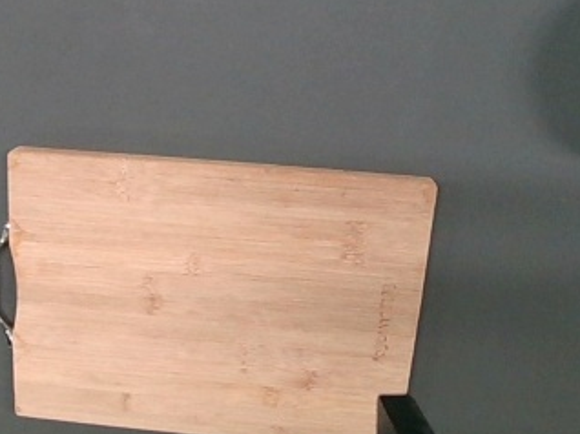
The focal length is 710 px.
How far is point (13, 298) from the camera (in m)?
0.595
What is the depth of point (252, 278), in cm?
56.2
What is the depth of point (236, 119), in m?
0.542
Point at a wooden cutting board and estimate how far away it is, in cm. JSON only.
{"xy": [225, 299], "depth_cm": 56.9}
